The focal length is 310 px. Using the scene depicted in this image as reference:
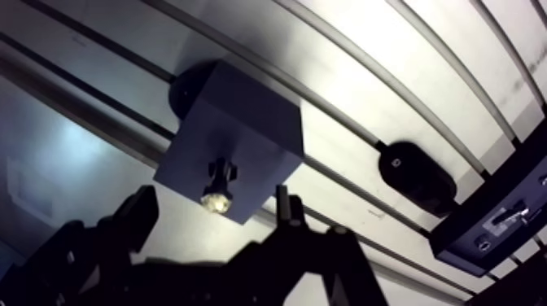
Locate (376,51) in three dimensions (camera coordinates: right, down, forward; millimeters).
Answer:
(79, -82, 213)

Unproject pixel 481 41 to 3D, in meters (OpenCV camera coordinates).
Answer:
(0.171, -0.097, 0.196)

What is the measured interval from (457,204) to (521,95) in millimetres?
142

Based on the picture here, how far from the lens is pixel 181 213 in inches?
12.15

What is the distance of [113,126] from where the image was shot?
0.865 feet

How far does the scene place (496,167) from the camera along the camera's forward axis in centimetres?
26.7

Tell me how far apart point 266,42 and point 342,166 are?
12.8cm

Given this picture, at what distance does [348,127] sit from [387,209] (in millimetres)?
115

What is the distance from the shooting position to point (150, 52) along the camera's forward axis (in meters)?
0.221

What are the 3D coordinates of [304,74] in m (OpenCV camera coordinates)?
(0.026, -0.065, 0.228)

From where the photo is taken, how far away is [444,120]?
24.1 centimetres

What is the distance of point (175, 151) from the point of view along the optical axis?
0.622ft

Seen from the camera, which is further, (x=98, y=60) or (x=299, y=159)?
(x=98, y=60)

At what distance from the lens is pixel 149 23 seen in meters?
0.207

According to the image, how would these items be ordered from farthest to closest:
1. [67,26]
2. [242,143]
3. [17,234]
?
[17,234], [67,26], [242,143]

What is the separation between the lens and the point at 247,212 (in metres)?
0.217

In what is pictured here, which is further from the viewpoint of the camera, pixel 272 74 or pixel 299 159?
pixel 272 74

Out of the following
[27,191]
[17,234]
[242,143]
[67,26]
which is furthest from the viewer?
[17,234]

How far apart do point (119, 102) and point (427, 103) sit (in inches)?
10.61

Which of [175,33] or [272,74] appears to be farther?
[272,74]

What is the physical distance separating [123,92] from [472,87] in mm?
305

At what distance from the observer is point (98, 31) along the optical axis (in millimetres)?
209

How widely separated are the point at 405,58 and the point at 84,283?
245 millimetres
